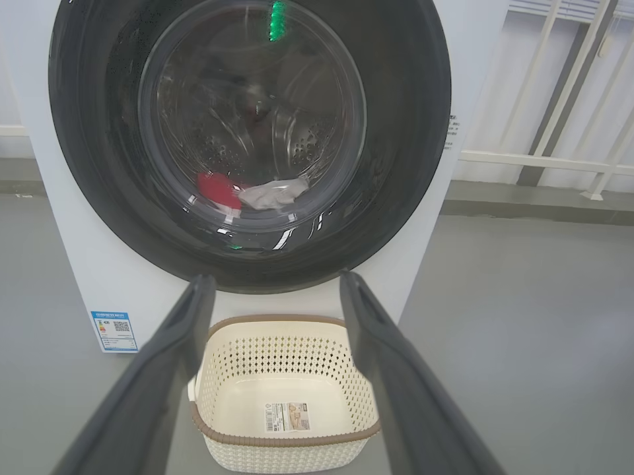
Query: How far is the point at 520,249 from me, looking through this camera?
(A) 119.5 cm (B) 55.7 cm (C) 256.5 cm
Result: (A)
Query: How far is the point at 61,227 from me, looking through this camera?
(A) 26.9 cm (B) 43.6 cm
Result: (B)
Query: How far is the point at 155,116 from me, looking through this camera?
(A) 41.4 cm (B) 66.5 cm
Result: (A)
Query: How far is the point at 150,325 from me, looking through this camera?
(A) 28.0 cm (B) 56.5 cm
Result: (B)
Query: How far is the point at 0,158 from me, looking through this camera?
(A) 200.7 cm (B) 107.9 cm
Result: (B)
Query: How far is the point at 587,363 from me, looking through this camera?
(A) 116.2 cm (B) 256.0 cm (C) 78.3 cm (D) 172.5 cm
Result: (C)
